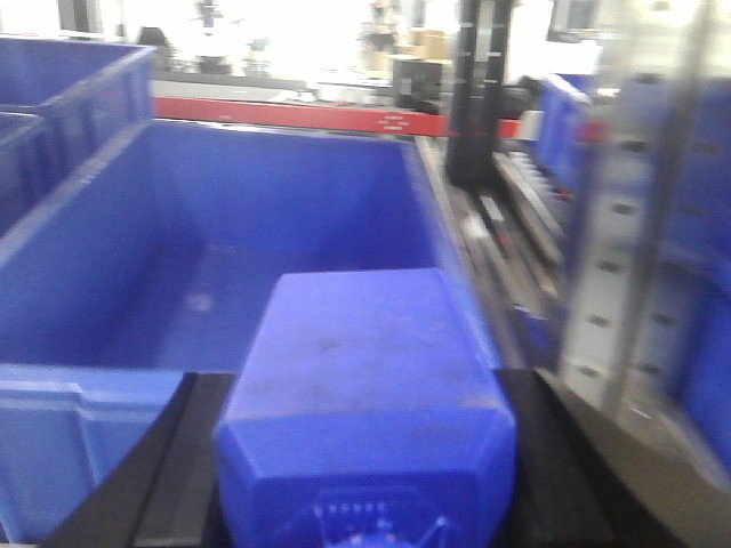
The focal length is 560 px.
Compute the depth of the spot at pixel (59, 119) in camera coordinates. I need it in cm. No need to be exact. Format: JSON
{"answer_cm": 76}
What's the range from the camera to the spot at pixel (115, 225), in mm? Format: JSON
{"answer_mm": 616}
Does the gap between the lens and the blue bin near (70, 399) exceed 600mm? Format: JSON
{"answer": false}
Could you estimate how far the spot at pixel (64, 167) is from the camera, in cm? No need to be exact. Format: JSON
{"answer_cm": 77}
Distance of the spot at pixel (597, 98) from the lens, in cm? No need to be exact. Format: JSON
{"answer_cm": 43}
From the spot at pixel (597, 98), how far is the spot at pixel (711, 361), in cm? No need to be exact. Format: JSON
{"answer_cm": 24}
